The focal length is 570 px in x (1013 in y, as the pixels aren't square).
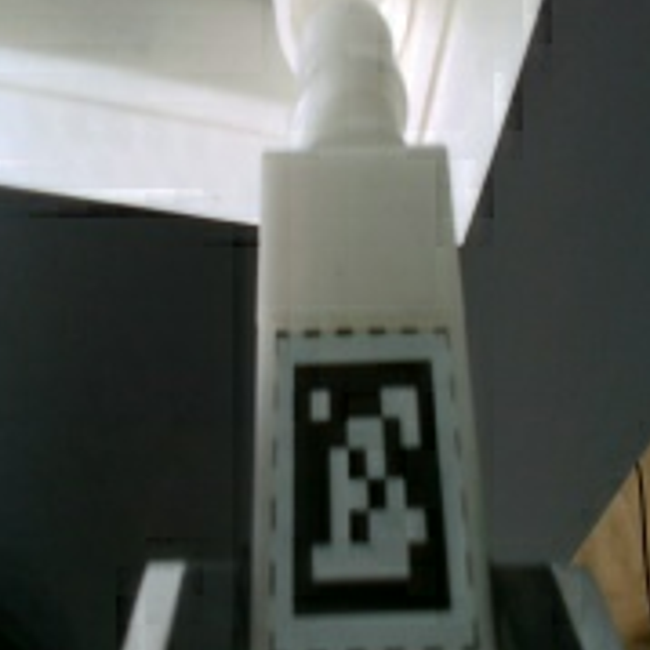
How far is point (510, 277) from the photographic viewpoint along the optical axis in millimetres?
232

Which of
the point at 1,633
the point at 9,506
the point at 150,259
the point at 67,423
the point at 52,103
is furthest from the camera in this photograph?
the point at 1,633

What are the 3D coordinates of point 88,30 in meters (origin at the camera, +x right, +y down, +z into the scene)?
(-0.060, -0.042, 0.147)

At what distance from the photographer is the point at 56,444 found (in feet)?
0.897

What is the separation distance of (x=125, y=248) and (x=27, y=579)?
0.185 m

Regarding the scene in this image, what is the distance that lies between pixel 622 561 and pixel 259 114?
2095 millimetres

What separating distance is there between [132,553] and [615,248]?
0.261 m

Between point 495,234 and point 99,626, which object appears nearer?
point 495,234

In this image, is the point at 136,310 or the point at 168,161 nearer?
the point at 168,161

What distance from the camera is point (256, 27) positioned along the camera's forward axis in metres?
0.155

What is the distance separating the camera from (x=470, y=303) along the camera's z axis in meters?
0.237

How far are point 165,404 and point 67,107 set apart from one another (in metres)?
0.127

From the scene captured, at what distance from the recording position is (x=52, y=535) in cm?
31.4

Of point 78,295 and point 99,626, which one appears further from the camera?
point 99,626

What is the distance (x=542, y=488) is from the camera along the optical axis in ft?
1.024

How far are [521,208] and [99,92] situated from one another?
147mm

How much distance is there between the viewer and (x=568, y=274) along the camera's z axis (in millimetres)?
232

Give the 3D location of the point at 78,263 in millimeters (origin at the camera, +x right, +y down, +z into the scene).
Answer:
(-94, -13, 218)

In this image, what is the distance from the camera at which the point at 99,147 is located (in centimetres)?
15.3

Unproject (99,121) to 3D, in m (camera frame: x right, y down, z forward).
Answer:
(-0.059, -0.030, 0.150)

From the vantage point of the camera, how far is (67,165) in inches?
6.10

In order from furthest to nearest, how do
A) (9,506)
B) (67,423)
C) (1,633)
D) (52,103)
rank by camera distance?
1. (1,633)
2. (9,506)
3. (67,423)
4. (52,103)

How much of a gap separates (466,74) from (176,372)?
0.504ft
